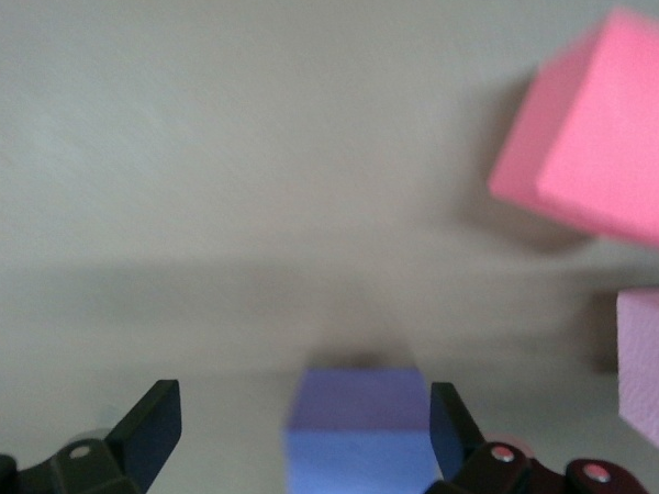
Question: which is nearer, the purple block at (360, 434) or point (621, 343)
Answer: The purple block at (360, 434)

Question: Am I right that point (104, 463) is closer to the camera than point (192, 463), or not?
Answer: Yes

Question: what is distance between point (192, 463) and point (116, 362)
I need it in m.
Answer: 0.069 m

